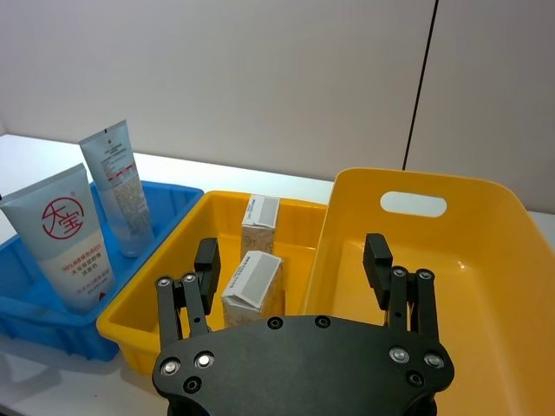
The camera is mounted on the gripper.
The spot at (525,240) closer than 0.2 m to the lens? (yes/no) no
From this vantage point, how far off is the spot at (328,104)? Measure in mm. around 574 mm
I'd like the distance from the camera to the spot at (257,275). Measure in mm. around 290 mm
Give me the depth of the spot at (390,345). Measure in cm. around 11.3 cm
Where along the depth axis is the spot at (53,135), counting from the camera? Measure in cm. around 82.1 cm
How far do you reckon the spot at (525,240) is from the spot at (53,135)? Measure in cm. around 95.4 cm
